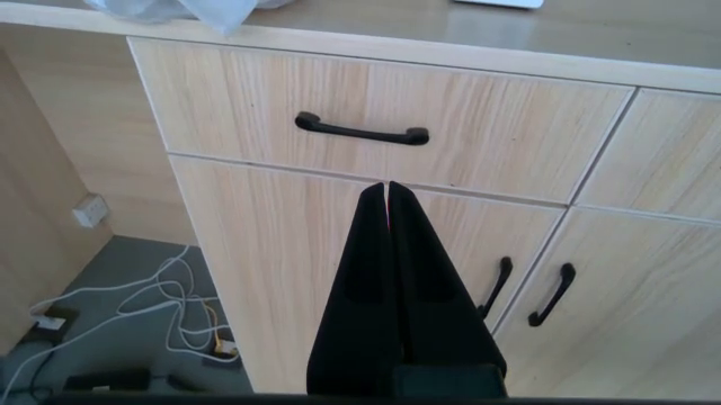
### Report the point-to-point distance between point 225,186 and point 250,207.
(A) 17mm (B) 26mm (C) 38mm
C

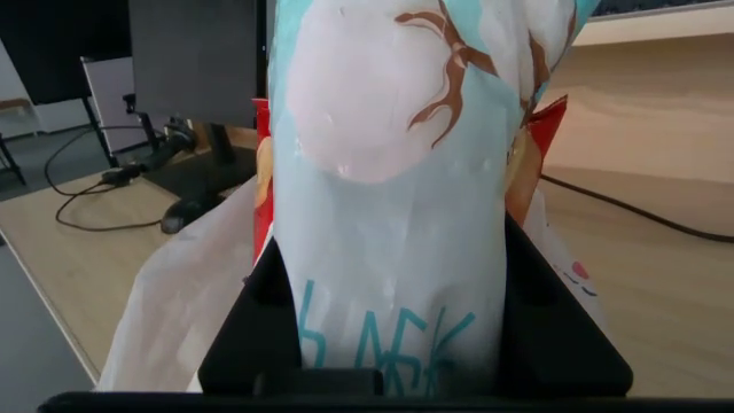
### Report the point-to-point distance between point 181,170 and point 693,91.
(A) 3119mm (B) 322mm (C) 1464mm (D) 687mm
D

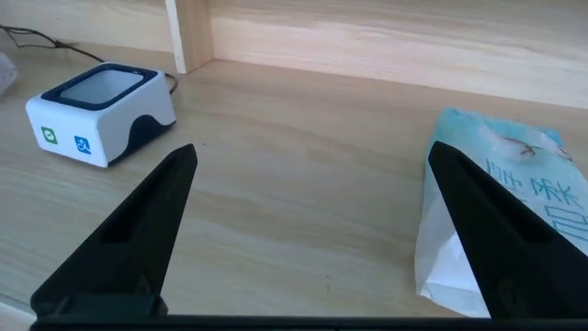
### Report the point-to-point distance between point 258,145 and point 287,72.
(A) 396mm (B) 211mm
B

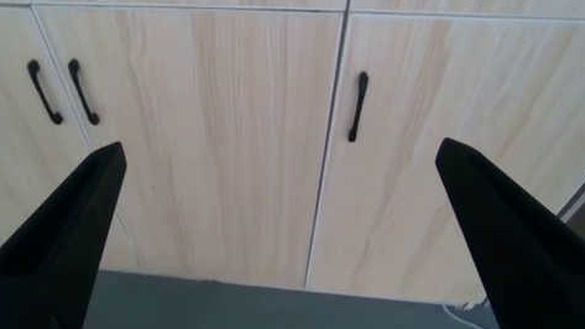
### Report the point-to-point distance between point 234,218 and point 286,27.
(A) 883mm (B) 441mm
B

